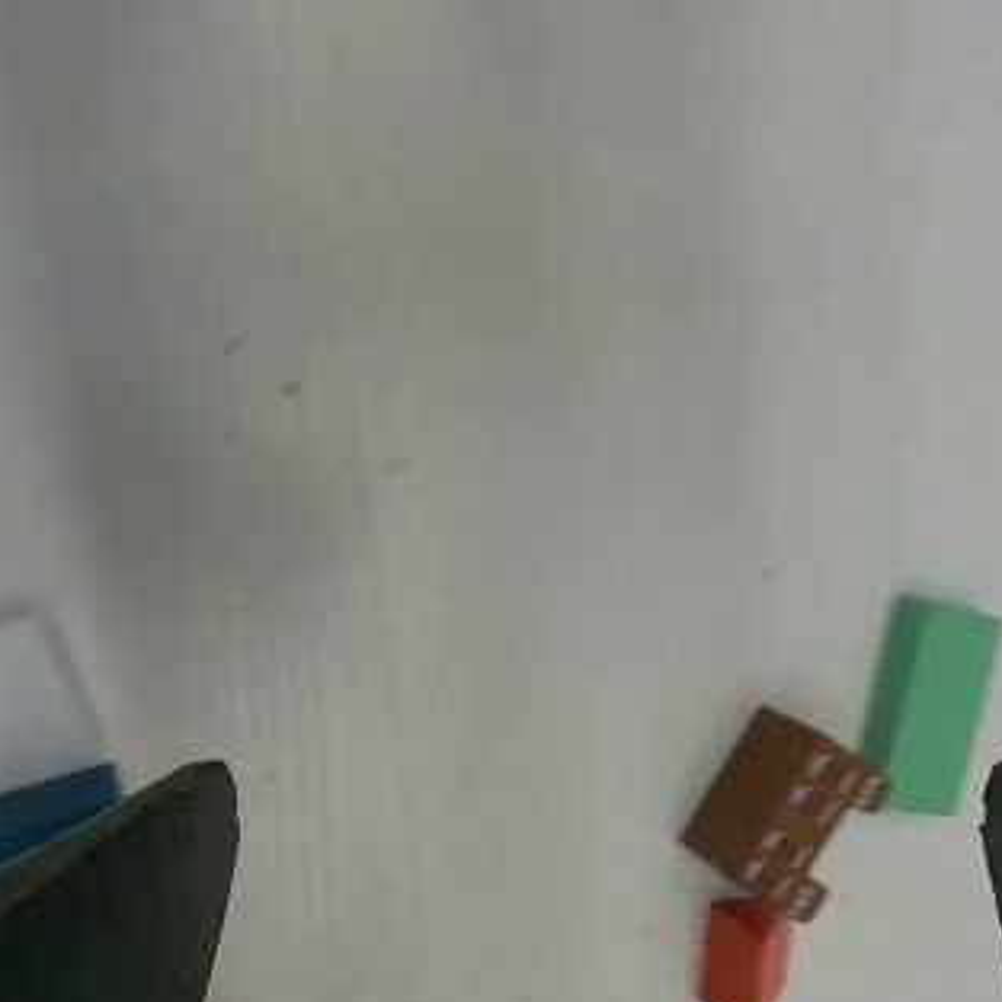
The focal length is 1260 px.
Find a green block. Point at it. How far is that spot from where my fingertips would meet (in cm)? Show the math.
Where the fingertips would meet: pixel (622, 757), depth ~ 14.9 cm
Green block: pixel (939, 651), depth ~ 34.4 cm
Ahead = object depth - fingertip depth = 34.4 - 14.9 = 19.5 cm
Right of the fingertips ~ 8.5 cm
Down from the fingertips ~ -0.6 cm
Total distance = sqrt(ahead**2 + right**2 + down**2) = sqrt(19.5**2 + 8.5**2 + (-0.6)**2) = 21.3 cm
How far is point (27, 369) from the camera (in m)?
0.247
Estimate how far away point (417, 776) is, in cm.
29.9
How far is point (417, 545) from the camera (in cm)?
28.8
